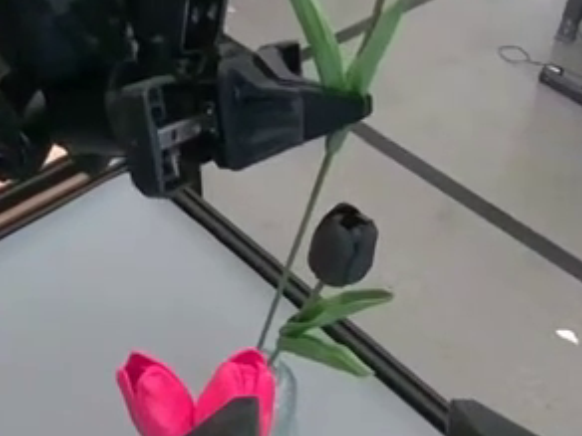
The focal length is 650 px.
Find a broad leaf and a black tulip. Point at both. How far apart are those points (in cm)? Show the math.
Broad leaf: at (319, 34), depth ≈ 33.9 cm
Black tulip: at (345, 235), depth ≈ 31.3 cm
Difference across the image ≈ 11.0 cm
Depth difference = 33.9 - 31.3 = 2.6 cm
Straight-line distance = sqrt(difference across the image^2 + depth difference^2) = sqrt(11.0^2 + 2.6^2) = 11.3 cm
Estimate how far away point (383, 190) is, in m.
2.08
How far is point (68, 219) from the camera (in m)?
0.74
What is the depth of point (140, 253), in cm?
71.7
